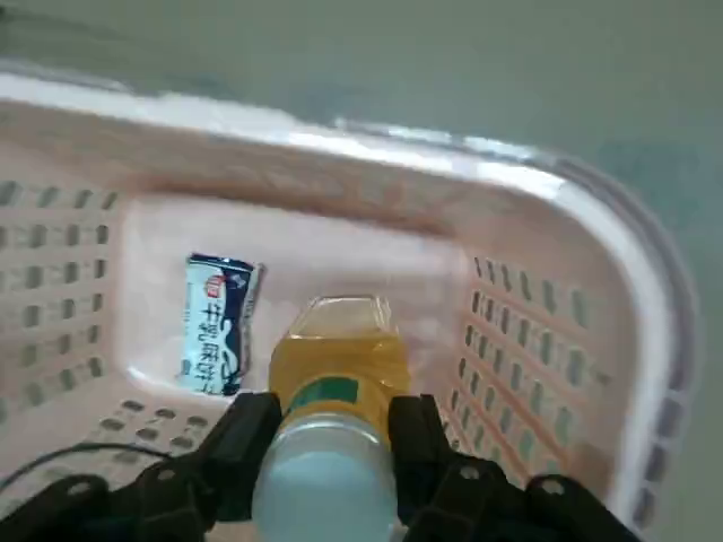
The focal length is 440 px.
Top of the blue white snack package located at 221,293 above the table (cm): 2.7
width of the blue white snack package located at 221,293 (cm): 4.2
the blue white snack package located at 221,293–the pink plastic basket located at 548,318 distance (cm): 19.5
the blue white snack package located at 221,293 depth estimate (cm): 28.0
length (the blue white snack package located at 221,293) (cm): 9.0
